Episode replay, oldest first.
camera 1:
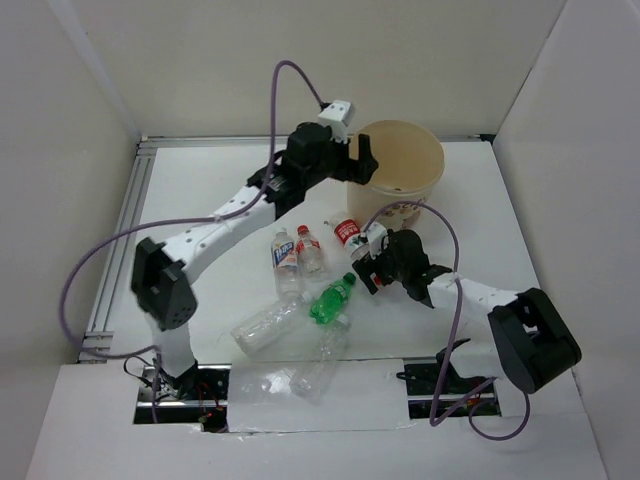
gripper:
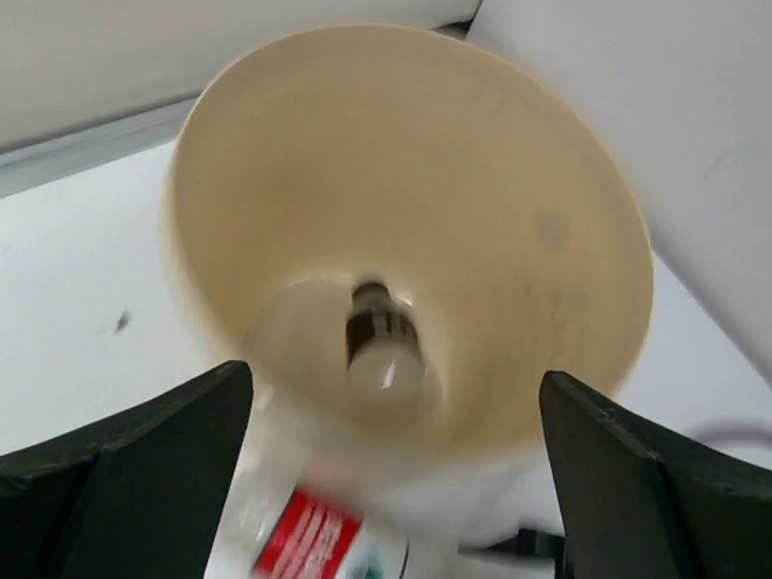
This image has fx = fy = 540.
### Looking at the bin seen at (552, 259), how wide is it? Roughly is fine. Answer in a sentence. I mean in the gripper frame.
Side to side, the width of the bin seen at (552, 259) is about 22 cm.

